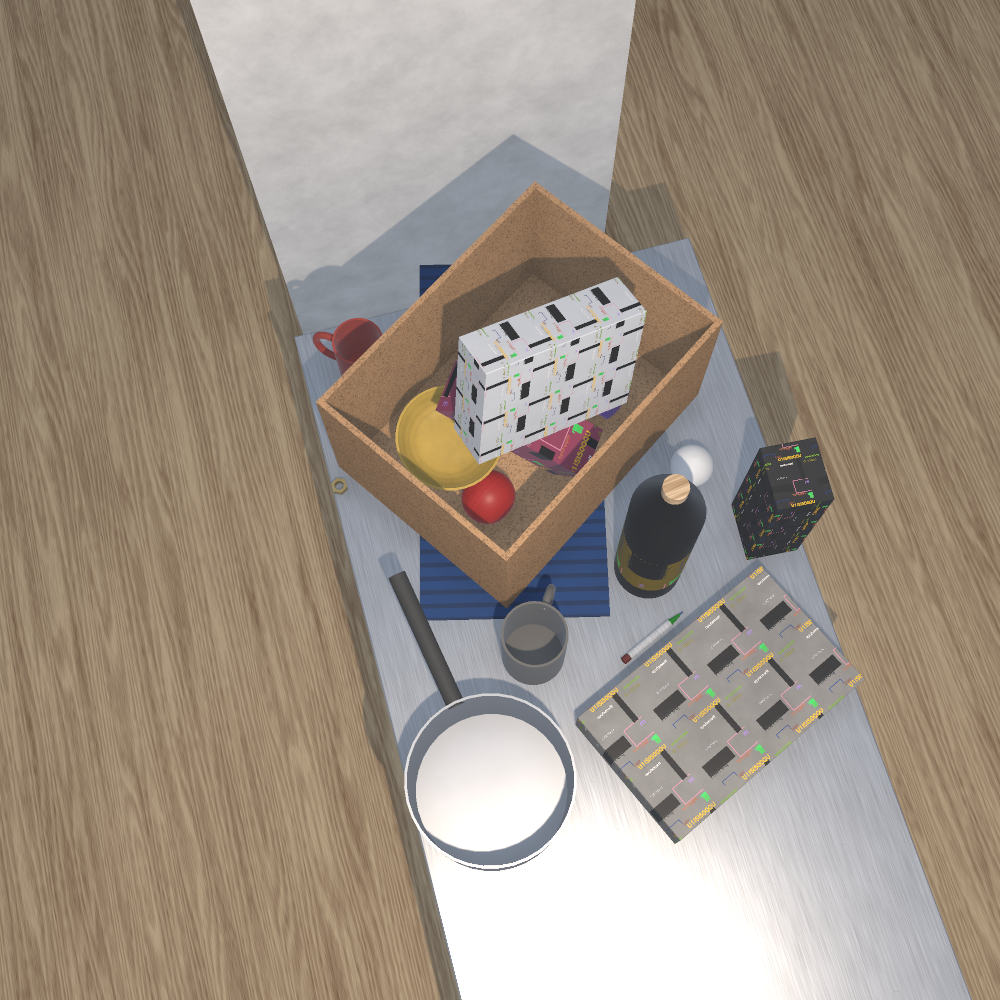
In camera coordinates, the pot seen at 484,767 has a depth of 161 cm.
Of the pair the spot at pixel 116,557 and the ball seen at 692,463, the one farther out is the spot at pixel 116,557.
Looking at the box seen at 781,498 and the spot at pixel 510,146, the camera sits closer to the box seen at 781,498.
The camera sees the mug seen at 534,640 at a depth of 166 cm.
